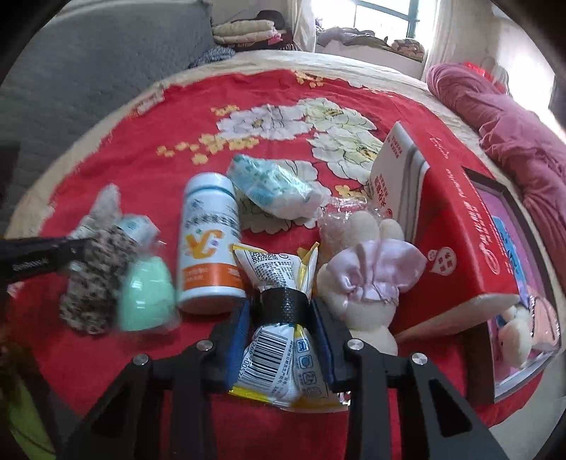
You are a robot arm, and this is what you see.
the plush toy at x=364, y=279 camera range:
11.2 cm
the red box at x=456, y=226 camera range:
9.4 cm
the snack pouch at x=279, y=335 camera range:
10.1 cm
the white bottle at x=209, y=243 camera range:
13.6 cm
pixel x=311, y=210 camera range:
17.9 cm
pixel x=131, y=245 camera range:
13.8 cm
